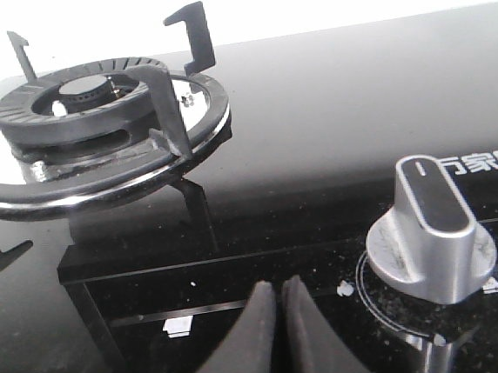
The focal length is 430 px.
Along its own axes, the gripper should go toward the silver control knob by 45 mm to the right and 16 mm up.
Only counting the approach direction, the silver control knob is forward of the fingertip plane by 18 mm.
